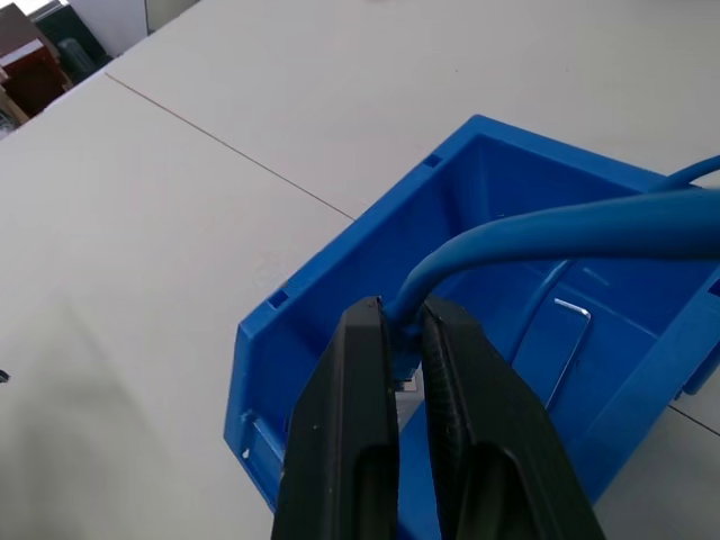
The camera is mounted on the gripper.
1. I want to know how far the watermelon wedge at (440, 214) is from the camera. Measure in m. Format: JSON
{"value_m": null}
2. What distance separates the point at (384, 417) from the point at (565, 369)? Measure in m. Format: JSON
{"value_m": 0.174}
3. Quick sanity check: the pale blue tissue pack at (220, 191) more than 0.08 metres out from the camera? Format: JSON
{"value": null}
